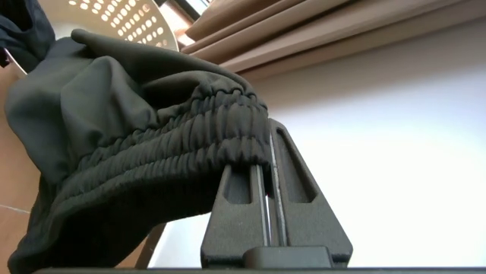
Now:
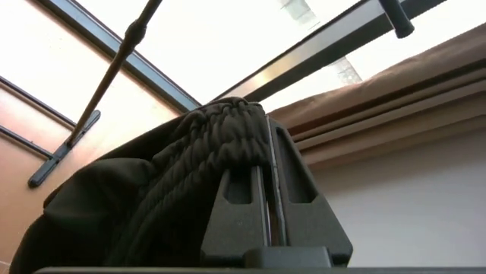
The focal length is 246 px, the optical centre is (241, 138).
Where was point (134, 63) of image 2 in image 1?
out of view
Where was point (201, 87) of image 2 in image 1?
out of view
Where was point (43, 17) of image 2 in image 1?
out of view
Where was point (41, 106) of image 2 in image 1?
out of view
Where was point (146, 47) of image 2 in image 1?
out of view
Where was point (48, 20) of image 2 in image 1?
out of view
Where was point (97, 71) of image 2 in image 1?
out of view
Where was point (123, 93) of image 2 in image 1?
out of view
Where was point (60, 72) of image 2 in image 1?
out of view
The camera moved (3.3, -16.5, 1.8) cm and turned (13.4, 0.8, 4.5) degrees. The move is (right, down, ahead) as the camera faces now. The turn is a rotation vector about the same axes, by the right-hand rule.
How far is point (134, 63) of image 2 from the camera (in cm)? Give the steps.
Same point in image 1: out of view, so can't triangulate
Estimated depth ≈ 130.7 cm
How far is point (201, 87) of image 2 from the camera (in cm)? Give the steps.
Same point in image 1: out of view, so can't triangulate
Estimated depth ≈ 151.3 cm
